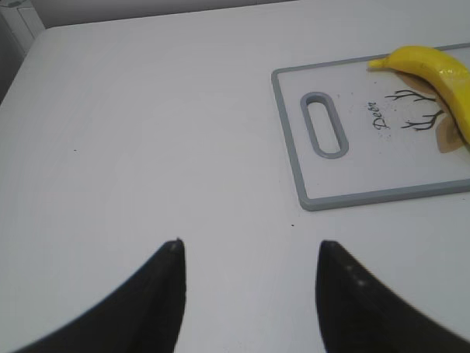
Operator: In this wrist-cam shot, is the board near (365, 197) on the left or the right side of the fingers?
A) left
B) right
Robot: B)
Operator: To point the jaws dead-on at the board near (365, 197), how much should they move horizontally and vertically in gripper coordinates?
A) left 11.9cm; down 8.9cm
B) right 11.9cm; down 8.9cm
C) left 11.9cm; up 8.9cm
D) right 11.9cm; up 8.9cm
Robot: B)
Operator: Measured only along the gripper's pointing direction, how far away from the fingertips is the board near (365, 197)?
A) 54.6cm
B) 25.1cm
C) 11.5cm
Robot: B)
